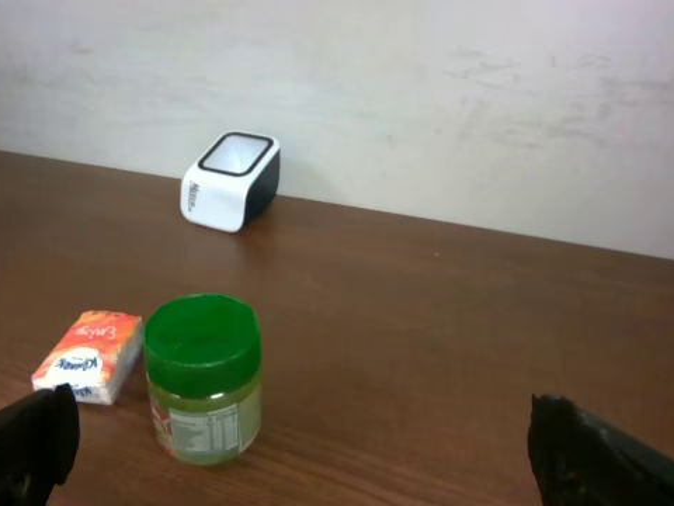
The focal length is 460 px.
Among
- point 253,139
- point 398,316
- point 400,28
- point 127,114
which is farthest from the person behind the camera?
point 127,114

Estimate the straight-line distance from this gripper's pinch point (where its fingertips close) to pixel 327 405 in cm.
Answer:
24.5

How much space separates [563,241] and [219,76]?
49.9cm

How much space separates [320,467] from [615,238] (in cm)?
49.6

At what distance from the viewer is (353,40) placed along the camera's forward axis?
54.7 cm

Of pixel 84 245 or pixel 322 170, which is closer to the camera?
pixel 84 245

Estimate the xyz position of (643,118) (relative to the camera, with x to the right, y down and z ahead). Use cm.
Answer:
(33.3, -14.7, 52.8)

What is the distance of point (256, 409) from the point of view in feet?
0.892

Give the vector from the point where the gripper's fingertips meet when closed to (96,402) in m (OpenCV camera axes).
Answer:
(-0.156, 0.068, 0.202)

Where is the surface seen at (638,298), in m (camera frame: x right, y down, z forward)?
(0.312, 0.048, 0.505)

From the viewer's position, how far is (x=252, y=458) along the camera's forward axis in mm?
282

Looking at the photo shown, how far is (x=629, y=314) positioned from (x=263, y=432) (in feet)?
1.266

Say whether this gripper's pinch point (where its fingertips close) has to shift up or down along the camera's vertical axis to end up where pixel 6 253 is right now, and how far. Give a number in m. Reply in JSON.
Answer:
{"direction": "up", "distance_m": 0.034}

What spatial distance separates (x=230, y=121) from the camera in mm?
625

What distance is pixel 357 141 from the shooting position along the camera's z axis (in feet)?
1.981

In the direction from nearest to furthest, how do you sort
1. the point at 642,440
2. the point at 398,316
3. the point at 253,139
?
the point at 642,440 < the point at 398,316 < the point at 253,139

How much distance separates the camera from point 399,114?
1.895 feet

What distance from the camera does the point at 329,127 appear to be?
1.978ft

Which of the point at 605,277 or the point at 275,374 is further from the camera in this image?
the point at 605,277

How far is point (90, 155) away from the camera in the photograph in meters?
0.700

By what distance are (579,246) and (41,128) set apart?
81.4 centimetres

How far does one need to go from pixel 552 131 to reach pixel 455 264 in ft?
0.640

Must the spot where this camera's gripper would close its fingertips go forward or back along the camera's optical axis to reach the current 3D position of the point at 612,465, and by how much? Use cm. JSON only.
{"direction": "back", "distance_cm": 2.1}

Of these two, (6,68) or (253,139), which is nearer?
(253,139)

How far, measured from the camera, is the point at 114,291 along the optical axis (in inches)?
16.50

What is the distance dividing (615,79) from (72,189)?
2.274ft

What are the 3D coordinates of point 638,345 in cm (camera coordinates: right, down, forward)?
(26.7, 8.2, 43.2)
